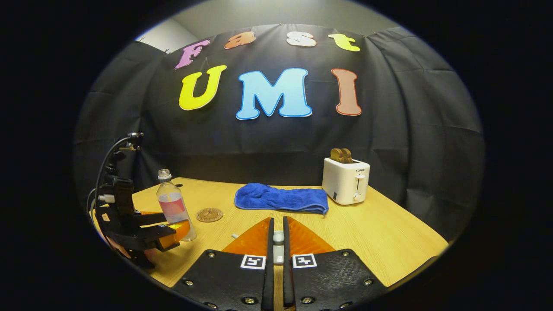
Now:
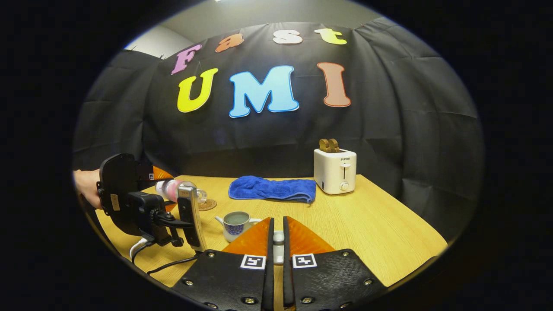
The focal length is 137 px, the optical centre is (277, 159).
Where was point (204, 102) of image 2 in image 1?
[210, 101]
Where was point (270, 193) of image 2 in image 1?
[281, 203]
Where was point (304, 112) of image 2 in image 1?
[316, 119]
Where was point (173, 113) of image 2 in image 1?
[175, 110]
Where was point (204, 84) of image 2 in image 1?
[210, 81]
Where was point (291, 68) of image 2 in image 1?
[305, 72]
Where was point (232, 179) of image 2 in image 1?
[236, 186]
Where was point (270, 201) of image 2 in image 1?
[282, 211]
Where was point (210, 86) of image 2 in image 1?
[216, 84]
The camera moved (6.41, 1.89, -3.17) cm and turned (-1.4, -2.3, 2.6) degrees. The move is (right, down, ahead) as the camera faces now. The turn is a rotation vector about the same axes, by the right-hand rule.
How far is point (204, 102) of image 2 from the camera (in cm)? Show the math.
In image 1: (210, 101)
Lens distortion: too large to triangulate
Estimated depth ≈ 63.3 cm
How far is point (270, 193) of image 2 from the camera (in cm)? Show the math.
In image 1: (281, 203)
Lens distortion: too large to triangulate
Estimated depth ≈ 47.7 cm
